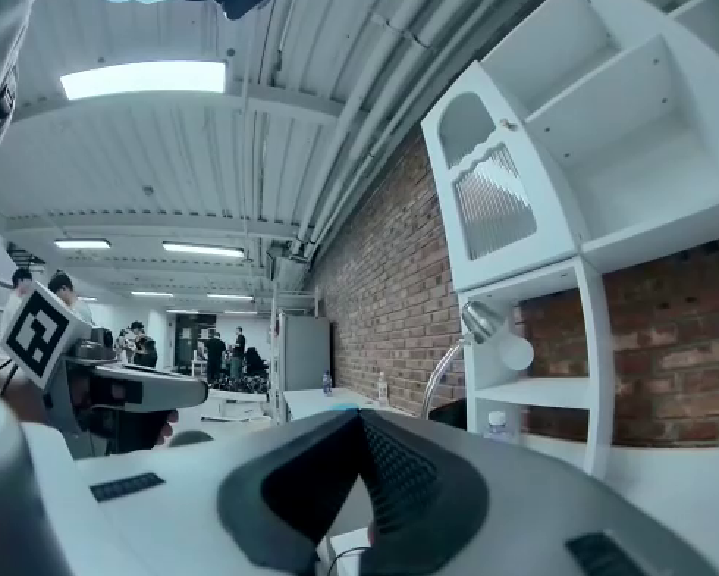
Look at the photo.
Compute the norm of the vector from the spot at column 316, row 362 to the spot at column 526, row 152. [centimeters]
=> 232 centimetres
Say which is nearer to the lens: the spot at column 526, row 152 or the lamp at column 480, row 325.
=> the lamp at column 480, row 325
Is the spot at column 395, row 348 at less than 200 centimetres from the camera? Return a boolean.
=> true
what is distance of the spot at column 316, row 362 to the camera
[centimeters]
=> 225 centimetres
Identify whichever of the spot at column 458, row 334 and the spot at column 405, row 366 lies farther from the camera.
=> the spot at column 405, row 366
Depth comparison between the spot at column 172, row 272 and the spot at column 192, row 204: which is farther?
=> the spot at column 172, row 272
